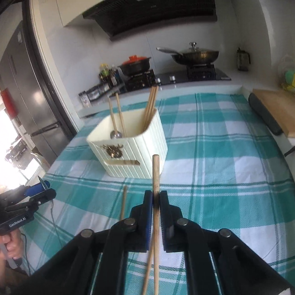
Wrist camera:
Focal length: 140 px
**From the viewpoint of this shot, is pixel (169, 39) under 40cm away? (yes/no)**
No

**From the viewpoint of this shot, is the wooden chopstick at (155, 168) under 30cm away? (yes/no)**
Yes

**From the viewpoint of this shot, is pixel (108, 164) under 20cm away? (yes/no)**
No

